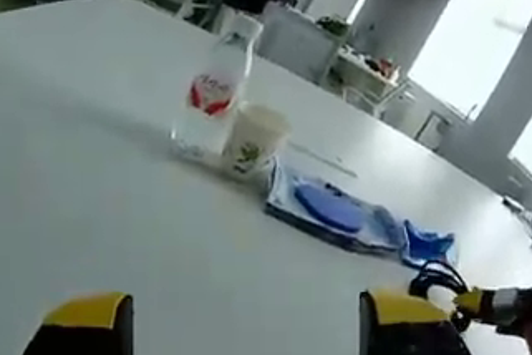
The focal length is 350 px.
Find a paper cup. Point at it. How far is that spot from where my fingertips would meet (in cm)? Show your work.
Where the fingertips would meet: pixel (240, 277), depth ≈ 12.4 cm
Paper cup: pixel (259, 130), depth ≈ 38.5 cm
Ahead = object depth - fingertip depth = 38.5 - 12.4 = 26.1 cm
Right of the fingertips ≈ 1.6 cm
Down from the fingertips ≈ -6.4 cm
Straight-line distance = √(ahead² + right² + down²) = √(26.1² + 1.6² + (-6.4)²) = 26.9 cm
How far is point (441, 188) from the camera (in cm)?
87.7
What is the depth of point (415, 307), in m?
0.092
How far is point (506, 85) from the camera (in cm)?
257.6
